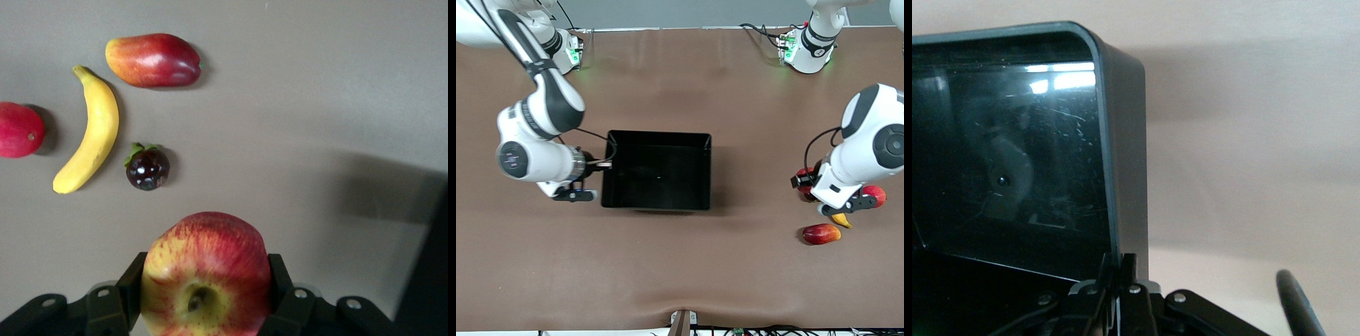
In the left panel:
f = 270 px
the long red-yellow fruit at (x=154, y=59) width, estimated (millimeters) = 62
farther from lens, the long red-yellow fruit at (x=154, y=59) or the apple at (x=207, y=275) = long red-yellow fruit
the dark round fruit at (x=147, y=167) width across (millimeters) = 60
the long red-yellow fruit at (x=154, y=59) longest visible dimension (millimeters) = 115
